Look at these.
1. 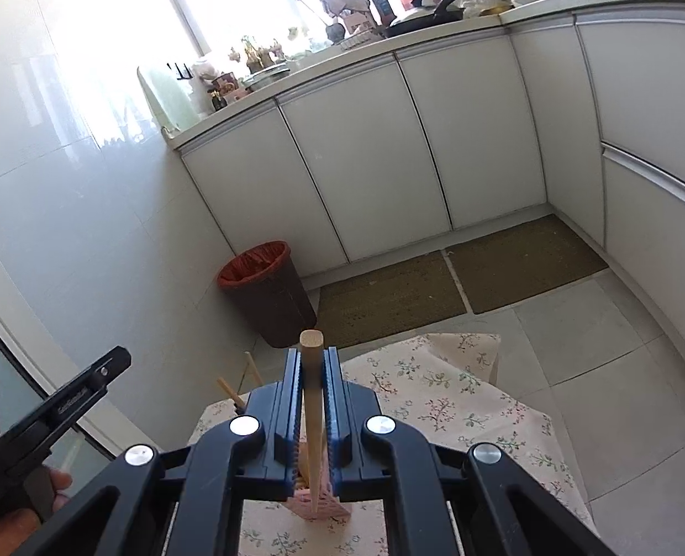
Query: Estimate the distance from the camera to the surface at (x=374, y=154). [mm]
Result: 1040
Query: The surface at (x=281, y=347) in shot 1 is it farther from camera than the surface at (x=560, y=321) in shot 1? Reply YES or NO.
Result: YES
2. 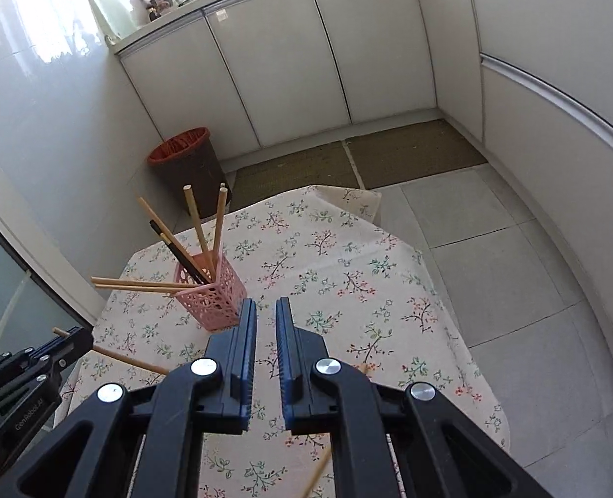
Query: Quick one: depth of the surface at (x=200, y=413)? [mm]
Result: 63
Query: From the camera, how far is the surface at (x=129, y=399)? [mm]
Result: 60
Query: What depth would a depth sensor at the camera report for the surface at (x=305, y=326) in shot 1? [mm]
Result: 1143
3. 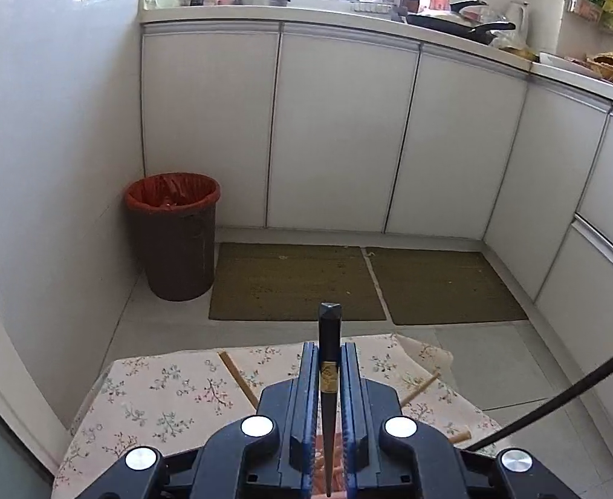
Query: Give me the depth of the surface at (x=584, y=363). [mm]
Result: 738
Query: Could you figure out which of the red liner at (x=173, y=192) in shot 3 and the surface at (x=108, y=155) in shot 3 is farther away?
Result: red liner at (x=173, y=192) in shot 3
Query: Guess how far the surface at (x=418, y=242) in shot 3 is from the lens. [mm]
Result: 1320
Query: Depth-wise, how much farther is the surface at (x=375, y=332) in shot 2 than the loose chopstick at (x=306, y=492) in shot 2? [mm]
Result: 125
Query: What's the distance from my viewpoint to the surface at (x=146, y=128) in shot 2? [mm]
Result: 1042
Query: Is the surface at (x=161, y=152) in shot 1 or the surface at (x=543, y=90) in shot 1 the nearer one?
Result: surface at (x=543, y=90) in shot 1
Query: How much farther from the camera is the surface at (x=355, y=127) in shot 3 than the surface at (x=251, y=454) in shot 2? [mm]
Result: 759
